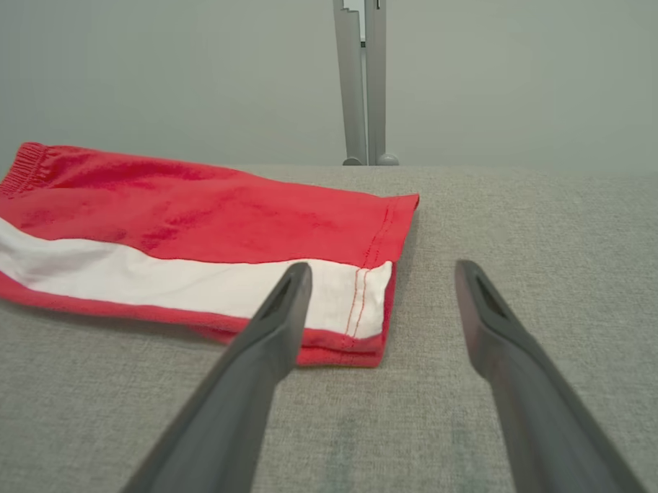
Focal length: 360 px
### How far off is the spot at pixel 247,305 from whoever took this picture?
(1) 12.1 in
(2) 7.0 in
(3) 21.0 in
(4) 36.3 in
(2)

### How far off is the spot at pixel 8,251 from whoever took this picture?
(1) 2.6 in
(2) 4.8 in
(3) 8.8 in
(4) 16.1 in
(3)

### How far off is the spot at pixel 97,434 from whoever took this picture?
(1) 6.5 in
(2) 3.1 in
(1)

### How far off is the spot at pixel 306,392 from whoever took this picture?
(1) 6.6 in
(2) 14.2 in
(1)

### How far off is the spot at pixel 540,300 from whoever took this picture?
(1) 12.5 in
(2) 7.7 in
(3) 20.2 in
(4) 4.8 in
(2)

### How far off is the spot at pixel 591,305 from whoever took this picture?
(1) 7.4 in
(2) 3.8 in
(1)

